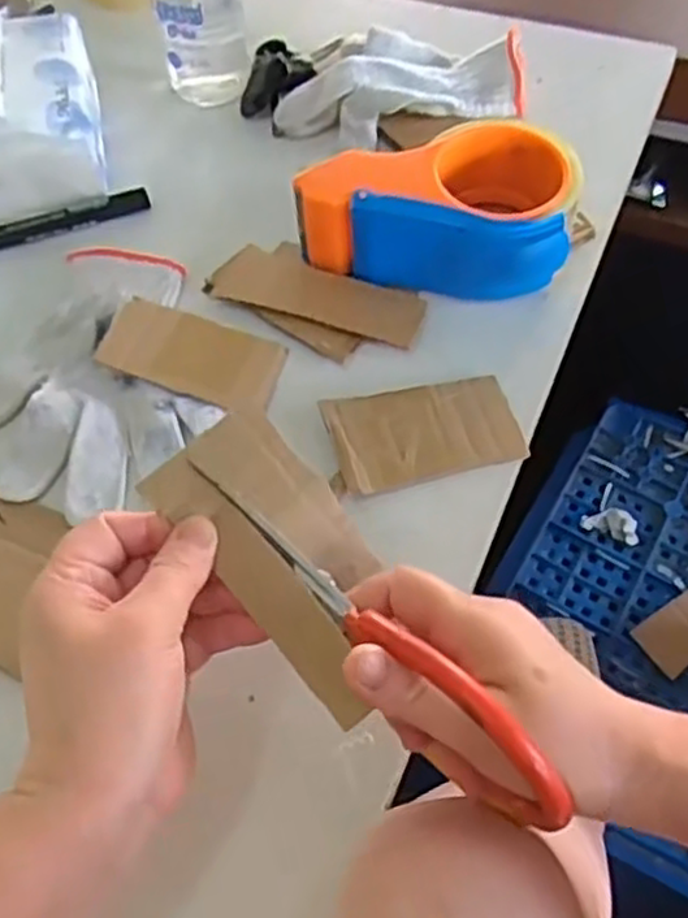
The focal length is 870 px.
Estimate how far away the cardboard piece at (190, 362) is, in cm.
49.1
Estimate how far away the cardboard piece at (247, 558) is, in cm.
33.3
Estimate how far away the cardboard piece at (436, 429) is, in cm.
46.2
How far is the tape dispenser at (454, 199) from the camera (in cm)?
51.2
